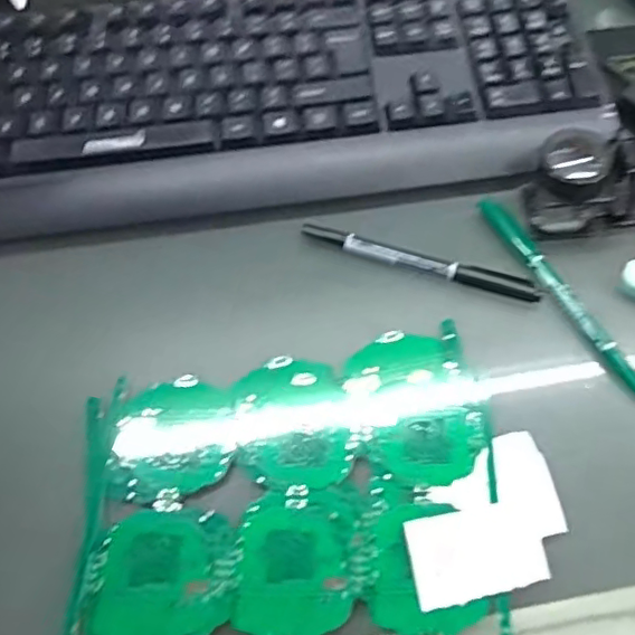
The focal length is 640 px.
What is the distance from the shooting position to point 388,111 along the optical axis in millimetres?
377

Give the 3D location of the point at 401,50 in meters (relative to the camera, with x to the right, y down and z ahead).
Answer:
(0.056, -0.171, 0.391)

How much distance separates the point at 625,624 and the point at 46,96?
41.6 cm

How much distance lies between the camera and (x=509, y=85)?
14.70 inches

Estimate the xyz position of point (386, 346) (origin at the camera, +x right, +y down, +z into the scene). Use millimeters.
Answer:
(39, 14, 335)

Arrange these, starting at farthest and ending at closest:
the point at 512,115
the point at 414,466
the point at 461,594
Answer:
the point at 512,115 → the point at 414,466 → the point at 461,594

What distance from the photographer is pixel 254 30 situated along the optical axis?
0.40m

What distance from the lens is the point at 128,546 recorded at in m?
0.31

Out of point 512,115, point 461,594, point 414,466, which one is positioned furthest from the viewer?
point 512,115

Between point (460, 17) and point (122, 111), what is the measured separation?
0.718 feet

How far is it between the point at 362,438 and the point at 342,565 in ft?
0.18

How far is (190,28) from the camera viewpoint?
0.41 metres

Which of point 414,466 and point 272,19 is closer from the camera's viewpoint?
point 414,466

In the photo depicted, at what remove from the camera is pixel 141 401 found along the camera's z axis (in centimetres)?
33.7

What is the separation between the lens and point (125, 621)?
0.966ft

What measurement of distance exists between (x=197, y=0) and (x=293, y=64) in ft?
0.28

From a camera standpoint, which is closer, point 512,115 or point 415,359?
point 415,359

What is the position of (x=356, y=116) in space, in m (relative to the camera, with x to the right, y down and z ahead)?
(0.026, -0.121, 0.375)

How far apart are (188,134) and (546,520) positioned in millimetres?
284

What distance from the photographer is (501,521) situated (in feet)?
0.94

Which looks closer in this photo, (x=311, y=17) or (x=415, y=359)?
(x=415, y=359)

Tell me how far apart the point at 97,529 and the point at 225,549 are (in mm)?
58

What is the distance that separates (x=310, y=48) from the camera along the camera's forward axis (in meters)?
0.39
